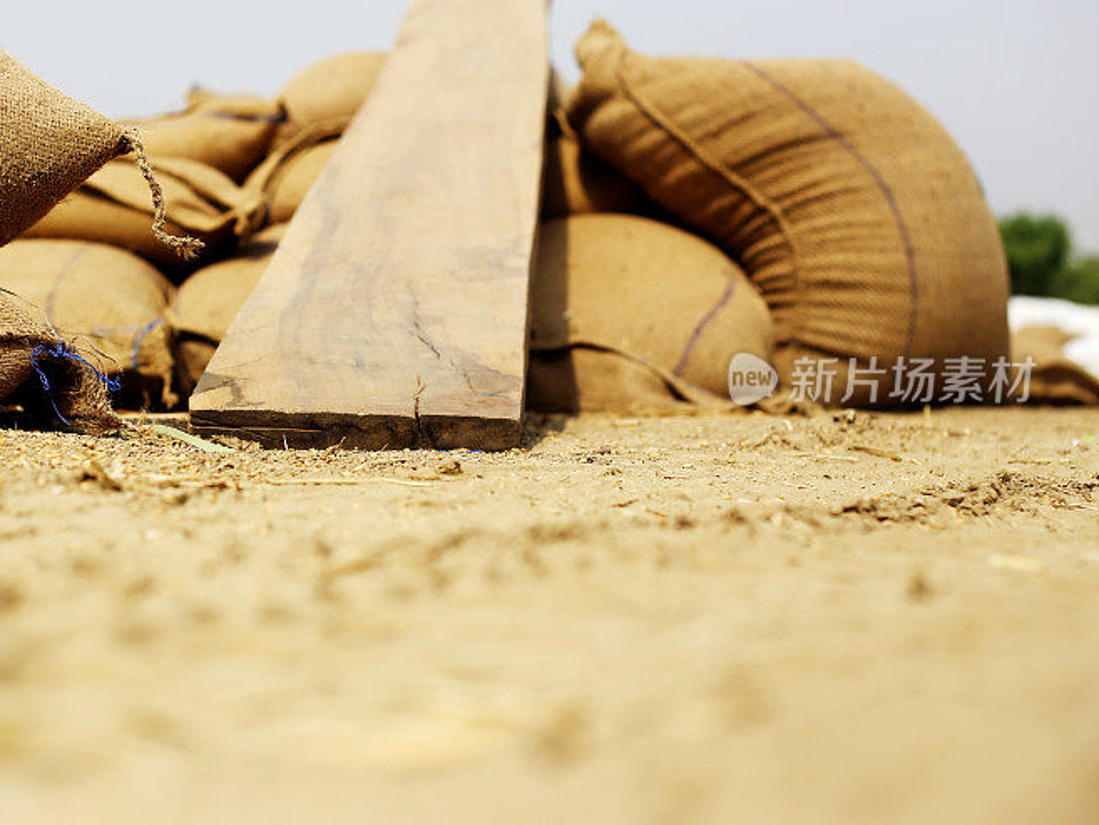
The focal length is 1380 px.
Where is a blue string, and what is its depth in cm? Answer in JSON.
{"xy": [67, 355], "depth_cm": 144.9}
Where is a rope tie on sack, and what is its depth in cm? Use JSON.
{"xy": [159, 201], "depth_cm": 148.2}
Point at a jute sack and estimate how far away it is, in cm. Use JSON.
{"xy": [808, 196], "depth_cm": 207.8}
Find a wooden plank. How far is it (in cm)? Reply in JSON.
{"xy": [410, 243], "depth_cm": 172.7}
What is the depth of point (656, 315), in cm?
198.3
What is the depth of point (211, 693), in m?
0.805
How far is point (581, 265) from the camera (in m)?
2.082
